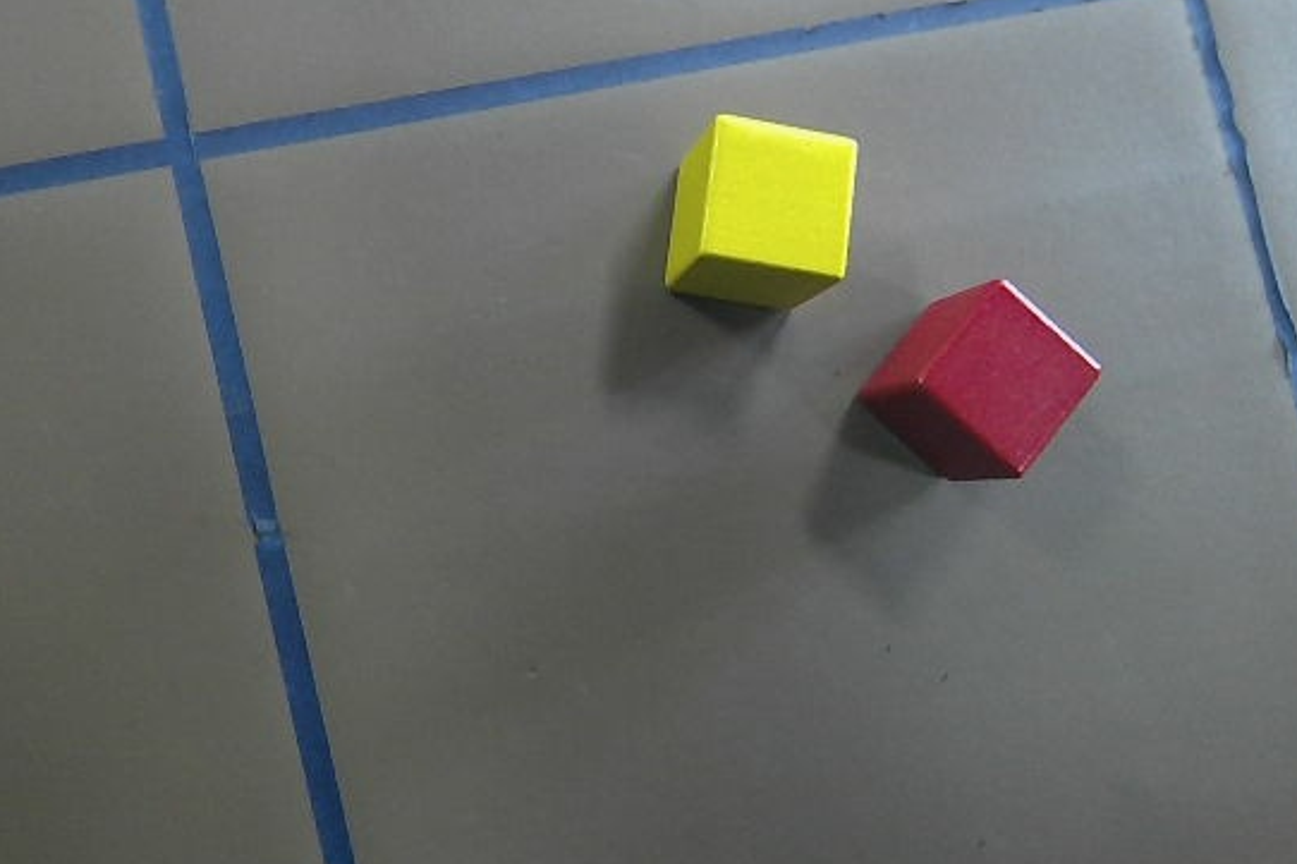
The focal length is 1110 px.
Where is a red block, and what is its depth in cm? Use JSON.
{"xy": [982, 381], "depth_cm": 36.7}
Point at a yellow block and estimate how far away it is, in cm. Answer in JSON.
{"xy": [764, 190], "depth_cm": 36.3}
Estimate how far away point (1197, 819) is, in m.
0.415
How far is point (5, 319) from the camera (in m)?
0.369
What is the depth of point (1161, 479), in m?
0.427
